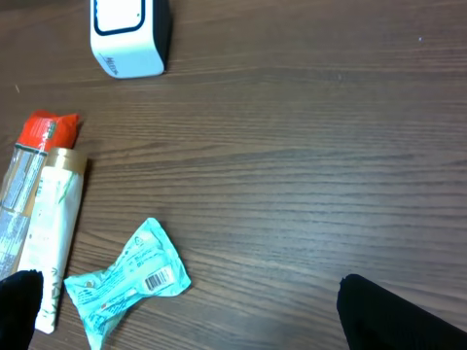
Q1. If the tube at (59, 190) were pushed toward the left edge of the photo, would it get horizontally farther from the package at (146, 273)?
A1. Yes.

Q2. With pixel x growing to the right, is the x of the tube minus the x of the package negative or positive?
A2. Negative.

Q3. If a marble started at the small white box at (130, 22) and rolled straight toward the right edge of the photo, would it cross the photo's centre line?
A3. Yes.

